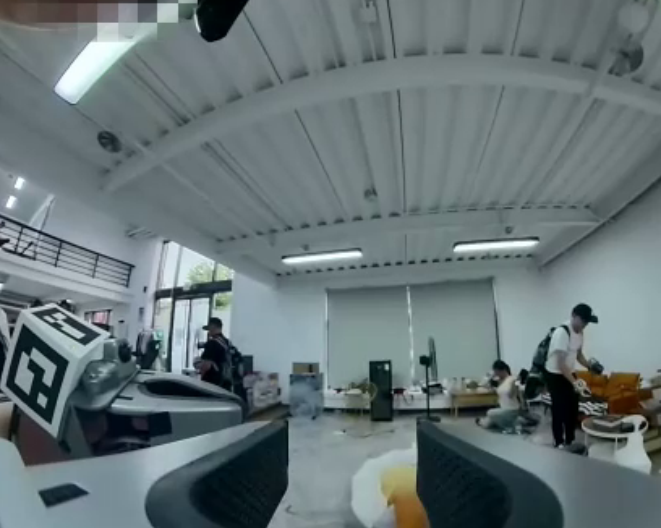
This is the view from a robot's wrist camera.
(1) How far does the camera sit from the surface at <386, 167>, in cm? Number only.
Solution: 218
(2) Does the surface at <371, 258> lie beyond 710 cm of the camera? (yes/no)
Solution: No
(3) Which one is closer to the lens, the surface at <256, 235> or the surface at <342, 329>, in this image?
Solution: surface at <256, 235>
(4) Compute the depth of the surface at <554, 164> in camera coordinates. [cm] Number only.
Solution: 174
